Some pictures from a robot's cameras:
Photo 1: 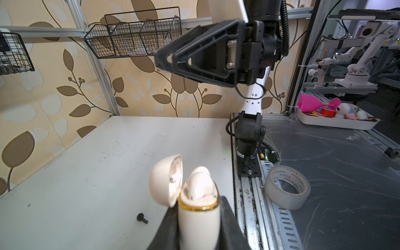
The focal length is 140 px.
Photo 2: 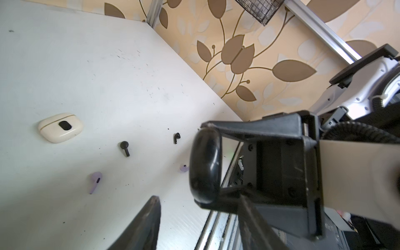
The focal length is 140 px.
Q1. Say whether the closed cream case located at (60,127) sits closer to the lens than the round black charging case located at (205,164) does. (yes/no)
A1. No

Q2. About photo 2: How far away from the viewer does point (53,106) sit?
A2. About 27.1 cm

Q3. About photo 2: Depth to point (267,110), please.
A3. About 67.6 cm

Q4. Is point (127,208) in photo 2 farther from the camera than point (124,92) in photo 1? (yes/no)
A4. No

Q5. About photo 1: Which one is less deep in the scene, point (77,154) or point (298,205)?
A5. Point (298,205)

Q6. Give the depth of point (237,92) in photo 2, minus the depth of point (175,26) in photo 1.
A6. 12.3 cm

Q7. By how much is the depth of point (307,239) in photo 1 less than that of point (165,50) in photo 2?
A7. 35.8 cm

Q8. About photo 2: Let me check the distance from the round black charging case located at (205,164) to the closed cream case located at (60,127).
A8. About 28.5 cm

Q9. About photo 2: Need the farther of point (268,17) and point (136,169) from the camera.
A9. Point (268,17)

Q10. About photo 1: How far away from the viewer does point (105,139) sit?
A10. About 65.1 cm

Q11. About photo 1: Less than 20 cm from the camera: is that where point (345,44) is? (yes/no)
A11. No

